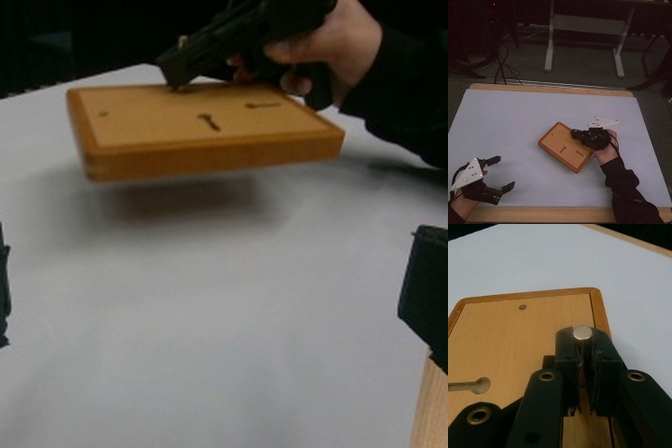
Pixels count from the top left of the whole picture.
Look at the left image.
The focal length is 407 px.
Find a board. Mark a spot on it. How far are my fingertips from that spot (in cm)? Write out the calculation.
Where the fingertips would meet: pixel (200, 250), depth ≈ 11.4 cm
Board: pixel (200, 127), depth ≈ 25.2 cm
Forward = object depth - fingertip depth = 25.2 - 11.4 = 13.8 cm
Right of the fingertips ≈ 1.2 cm
Down from the fingertips ≈ -6.7 cm
Straight-line distance = √(forward² + right² + down²) = √(13.8² + 1.2² + (-6.7)²) = 15.4 cm
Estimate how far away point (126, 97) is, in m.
0.297
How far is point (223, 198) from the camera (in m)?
0.329
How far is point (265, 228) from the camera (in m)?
0.297
